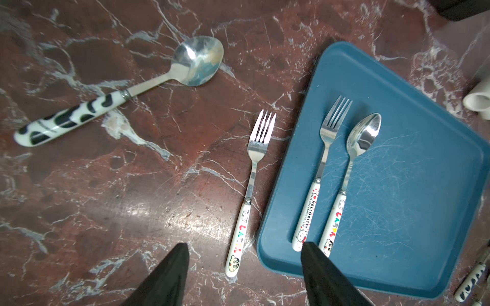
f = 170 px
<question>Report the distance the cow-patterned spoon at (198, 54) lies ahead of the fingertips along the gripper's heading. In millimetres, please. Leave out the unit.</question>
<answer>104</answer>
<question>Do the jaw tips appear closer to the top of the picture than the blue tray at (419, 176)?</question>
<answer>no</answer>
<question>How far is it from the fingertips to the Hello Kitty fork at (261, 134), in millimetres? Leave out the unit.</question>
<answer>124</answer>
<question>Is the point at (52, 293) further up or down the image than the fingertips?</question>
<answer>down</answer>
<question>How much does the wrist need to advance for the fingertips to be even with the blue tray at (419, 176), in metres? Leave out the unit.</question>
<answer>0.156</answer>
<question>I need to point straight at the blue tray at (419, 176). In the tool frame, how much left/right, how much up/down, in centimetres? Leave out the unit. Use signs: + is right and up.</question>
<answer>+26.8, -6.1</answer>
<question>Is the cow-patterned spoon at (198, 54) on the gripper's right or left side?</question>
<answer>left</answer>
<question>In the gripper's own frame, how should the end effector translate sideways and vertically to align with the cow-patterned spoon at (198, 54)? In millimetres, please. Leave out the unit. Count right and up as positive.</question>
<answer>-40, +92</answer>
